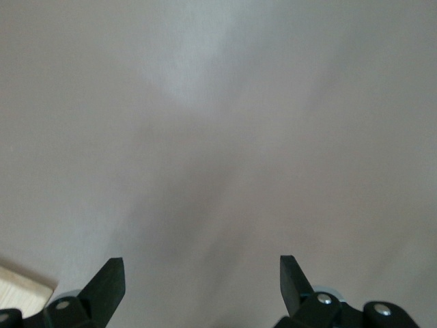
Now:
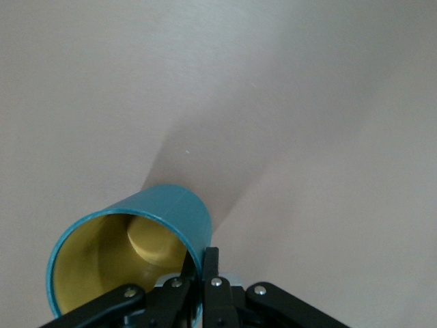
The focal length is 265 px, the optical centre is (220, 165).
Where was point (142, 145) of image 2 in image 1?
out of view
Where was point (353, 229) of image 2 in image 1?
out of view
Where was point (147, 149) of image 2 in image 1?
out of view
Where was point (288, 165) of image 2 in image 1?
out of view
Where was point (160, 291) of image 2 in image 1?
on the gripper
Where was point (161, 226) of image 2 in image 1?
out of view
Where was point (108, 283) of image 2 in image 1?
out of view
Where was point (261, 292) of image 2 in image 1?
on the gripper
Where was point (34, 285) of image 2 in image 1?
out of view
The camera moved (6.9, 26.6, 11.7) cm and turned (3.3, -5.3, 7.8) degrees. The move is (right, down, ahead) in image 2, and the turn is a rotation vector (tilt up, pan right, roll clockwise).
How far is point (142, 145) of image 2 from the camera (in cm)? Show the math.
Same point in image 1: out of view, so can't triangulate
Estimated depth ≈ 22.3 cm
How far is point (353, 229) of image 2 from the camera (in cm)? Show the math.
Same point in image 1: out of view, so can't triangulate
Estimated depth ≈ 23.9 cm
